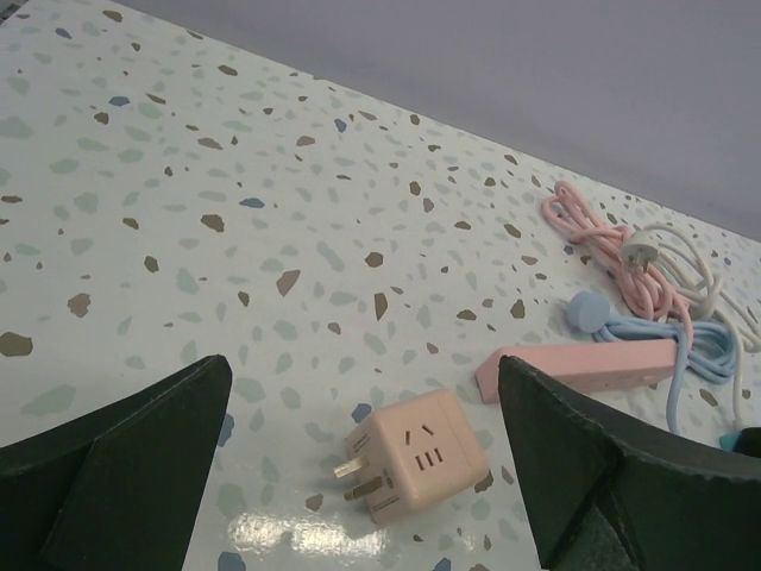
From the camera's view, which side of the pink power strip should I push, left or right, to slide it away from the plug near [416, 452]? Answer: left
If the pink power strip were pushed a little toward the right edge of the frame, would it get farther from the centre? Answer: yes
